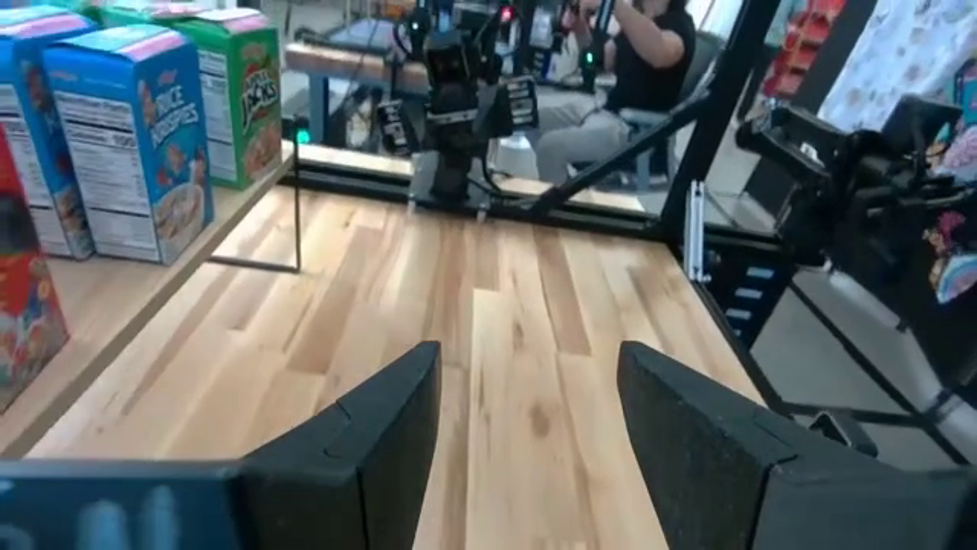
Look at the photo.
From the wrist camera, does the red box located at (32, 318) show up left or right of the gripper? Left
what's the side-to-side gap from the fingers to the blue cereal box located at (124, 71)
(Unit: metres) Left 0.193 metres
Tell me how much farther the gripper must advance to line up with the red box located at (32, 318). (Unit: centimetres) About 9.9 centimetres
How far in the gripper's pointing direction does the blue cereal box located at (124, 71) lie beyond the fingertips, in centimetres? About 16.7 centimetres
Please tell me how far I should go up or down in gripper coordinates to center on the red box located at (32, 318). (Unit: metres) Down 0.034 metres
